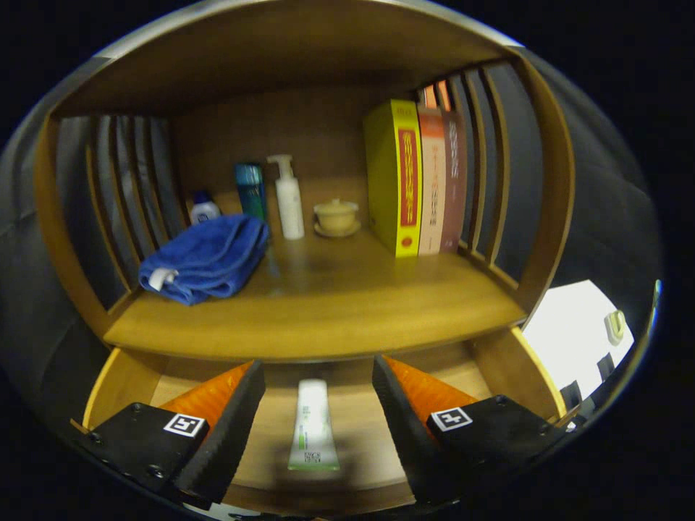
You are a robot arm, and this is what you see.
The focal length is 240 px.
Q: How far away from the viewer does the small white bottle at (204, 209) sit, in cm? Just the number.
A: 41.1
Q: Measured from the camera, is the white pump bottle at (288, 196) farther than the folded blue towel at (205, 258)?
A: yes
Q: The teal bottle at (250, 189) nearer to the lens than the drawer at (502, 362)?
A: no
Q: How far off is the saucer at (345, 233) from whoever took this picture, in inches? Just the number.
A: 16.6
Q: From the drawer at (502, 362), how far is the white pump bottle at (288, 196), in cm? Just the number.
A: 45.1
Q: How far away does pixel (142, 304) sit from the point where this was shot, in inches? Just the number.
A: 9.3
